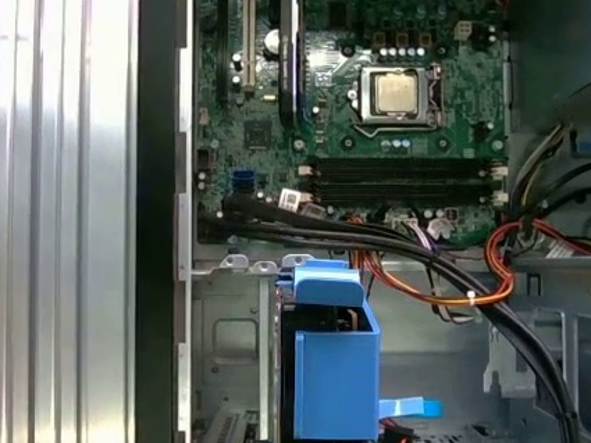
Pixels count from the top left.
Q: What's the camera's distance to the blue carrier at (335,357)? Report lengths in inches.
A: 5.0
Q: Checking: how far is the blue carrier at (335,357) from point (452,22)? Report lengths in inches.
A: 15.3
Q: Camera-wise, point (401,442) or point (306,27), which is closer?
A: point (401,442)
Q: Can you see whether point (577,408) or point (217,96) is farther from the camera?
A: point (217,96)
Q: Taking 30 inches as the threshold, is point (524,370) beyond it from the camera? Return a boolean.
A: false
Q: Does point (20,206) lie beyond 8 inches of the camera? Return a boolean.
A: true
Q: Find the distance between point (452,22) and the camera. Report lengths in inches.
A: 17.6
